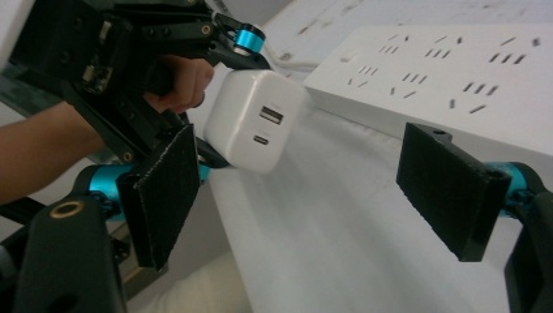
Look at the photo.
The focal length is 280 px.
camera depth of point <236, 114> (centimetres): 13.5
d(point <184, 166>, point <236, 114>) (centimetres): 4.6
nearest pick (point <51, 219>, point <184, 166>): point <51, 219>
